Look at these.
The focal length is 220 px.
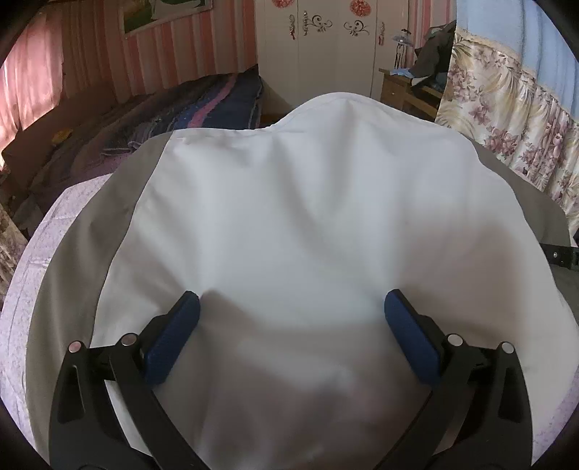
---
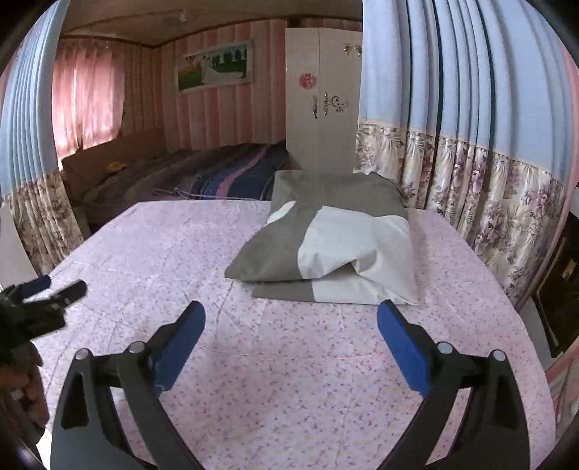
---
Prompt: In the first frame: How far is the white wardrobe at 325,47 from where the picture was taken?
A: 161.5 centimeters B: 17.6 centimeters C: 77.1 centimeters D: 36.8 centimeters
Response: A: 161.5 centimeters

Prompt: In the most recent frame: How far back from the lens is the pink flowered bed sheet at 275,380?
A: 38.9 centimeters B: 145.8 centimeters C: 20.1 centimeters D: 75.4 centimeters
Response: C: 20.1 centimeters

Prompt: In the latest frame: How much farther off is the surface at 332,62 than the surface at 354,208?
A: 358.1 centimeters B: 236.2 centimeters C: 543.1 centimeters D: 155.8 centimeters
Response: D: 155.8 centimeters

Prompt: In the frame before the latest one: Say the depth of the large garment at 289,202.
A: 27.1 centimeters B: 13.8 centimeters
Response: B: 13.8 centimeters

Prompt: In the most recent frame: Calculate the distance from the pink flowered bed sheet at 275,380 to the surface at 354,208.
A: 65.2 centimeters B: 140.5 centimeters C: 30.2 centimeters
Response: C: 30.2 centimeters

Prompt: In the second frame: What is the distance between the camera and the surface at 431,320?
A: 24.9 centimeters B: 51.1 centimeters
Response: A: 24.9 centimeters

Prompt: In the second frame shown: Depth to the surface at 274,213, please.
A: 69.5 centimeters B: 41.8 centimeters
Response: B: 41.8 centimeters

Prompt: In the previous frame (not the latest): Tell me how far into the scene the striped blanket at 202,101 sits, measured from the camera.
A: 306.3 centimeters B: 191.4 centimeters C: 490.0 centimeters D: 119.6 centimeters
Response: D: 119.6 centimeters

